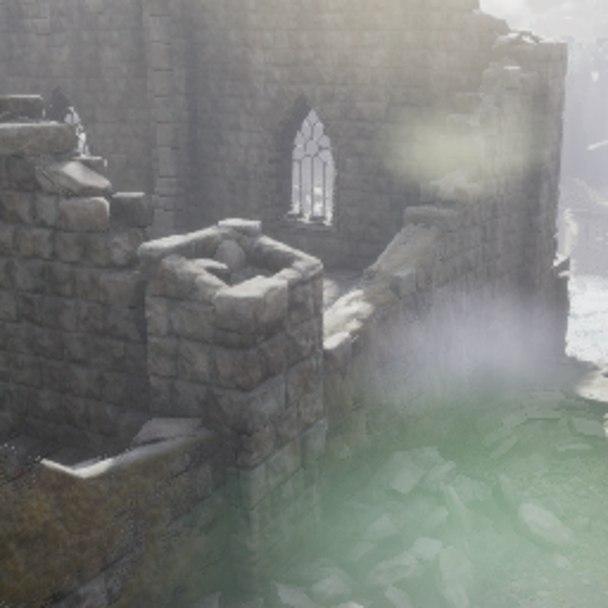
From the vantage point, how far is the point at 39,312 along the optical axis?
1020 centimetres

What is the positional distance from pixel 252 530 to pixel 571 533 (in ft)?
15.3

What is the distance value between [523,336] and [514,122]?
489 centimetres

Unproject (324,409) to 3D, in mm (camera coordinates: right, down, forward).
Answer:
(332, 1305, 9946)

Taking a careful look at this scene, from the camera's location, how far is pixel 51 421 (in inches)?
418

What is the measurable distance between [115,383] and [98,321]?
0.76 meters

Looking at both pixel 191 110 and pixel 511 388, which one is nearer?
pixel 511 388

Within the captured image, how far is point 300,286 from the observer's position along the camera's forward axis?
854 centimetres

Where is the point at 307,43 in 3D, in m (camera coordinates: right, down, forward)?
(0.15, -6.26, 18.15)

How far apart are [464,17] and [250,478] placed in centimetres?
1151

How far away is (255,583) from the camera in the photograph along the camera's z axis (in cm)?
882

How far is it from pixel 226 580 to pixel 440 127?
1116 cm

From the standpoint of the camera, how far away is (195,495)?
8286 millimetres

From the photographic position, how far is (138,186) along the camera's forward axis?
74.0 feet

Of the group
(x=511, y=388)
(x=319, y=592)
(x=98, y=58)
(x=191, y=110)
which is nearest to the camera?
(x=319, y=592)

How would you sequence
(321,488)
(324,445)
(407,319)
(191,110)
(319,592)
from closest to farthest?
(319,592), (324,445), (321,488), (407,319), (191,110)

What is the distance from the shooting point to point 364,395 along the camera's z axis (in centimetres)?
1081

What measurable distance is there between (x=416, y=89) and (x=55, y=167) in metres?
9.52

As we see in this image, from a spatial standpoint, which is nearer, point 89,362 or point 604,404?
point 89,362

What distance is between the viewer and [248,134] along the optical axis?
19.9m

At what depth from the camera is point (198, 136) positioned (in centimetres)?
2087

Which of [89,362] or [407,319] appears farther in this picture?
[407,319]

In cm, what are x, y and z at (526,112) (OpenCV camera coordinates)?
(456, -395, 1482)
